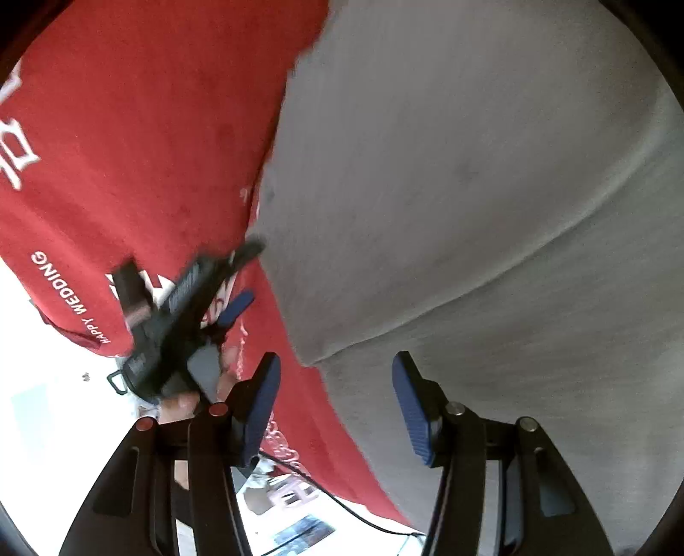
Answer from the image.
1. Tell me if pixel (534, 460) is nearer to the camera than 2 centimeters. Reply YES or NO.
NO.
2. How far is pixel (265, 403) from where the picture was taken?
Around 9.2 centimeters.
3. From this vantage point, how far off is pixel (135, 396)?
15.5 centimeters from the camera.
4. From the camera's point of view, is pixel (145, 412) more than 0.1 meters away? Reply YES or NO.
YES.
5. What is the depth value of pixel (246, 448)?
6.8 centimeters or so.
